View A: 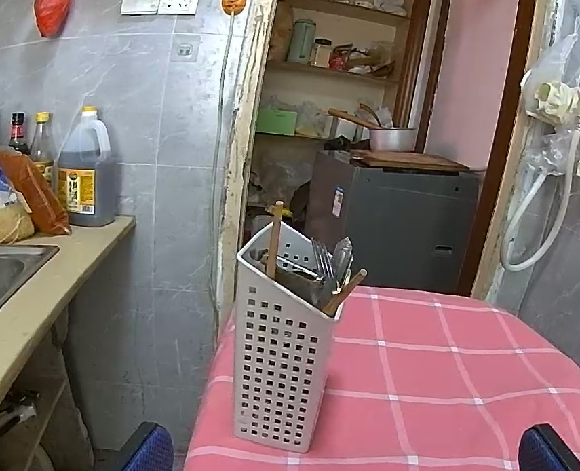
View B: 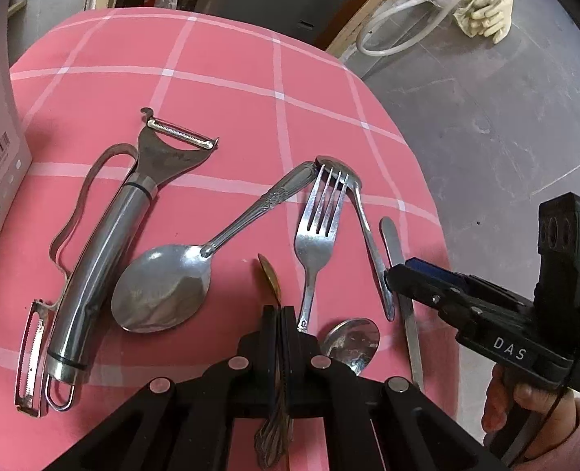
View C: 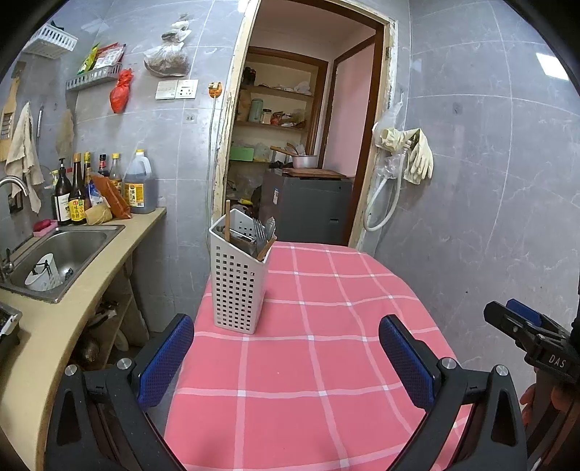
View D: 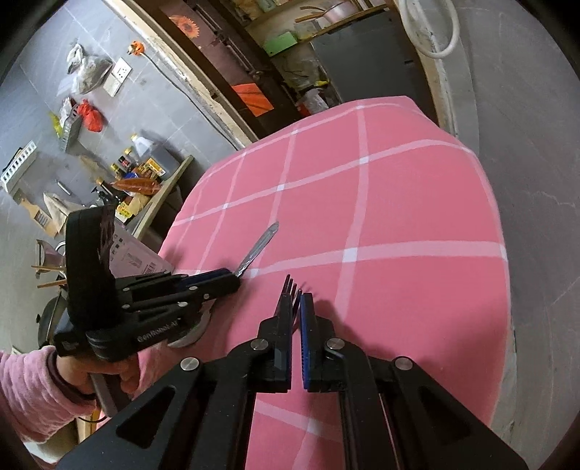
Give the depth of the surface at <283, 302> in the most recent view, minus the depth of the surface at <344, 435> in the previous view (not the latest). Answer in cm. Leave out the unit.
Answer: -7.3
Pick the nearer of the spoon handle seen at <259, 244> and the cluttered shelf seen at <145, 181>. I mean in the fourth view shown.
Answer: spoon handle
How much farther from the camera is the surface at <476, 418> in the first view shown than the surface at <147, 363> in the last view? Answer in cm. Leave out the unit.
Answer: 17.6
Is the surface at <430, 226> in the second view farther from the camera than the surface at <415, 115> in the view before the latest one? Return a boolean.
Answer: False
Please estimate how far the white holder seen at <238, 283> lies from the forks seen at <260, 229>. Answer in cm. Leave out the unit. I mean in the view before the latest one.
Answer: 11.5
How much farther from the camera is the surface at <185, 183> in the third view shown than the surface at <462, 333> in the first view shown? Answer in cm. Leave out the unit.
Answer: 27.0
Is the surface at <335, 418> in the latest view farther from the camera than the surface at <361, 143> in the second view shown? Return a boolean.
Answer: False
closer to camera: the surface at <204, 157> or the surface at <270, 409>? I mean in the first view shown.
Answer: surface at <270, 409>
